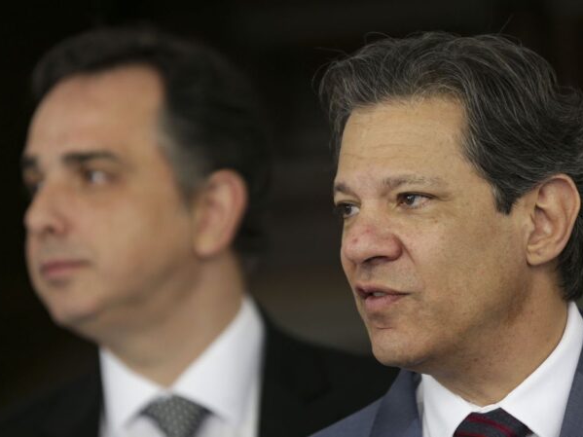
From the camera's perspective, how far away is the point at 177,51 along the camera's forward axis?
7.67 m

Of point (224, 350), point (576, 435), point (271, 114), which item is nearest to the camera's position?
point (576, 435)

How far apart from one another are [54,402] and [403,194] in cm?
259

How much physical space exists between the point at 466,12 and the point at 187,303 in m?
2.35

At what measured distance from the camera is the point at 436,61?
15.7 ft

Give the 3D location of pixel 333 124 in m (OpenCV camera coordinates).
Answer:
(0.07, -0.17, 5.21)

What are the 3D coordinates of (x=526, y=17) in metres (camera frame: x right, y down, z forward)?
(0.68, -0.59, 8.59)

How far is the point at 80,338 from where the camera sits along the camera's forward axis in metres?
10.1

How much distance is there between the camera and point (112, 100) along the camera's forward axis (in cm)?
727

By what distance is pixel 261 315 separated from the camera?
711cm

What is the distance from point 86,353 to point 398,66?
5.39 meters

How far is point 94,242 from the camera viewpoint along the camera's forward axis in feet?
22.4

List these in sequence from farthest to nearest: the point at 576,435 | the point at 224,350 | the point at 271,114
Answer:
the point at 271,114, the point at 224,350, the point at 576,435

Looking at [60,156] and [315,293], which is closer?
[60,156]

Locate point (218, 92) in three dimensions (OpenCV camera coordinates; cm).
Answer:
(-19, -32, 763)

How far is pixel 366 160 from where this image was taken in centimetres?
473

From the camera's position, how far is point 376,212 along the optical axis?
466 centimetres

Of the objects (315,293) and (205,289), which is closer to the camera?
(205,289)

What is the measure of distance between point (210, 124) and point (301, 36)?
1.85 metres

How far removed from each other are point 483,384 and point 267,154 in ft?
10.1

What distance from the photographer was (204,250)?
7.16m

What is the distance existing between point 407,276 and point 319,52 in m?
4.75

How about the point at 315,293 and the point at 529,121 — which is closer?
the point at 529,121
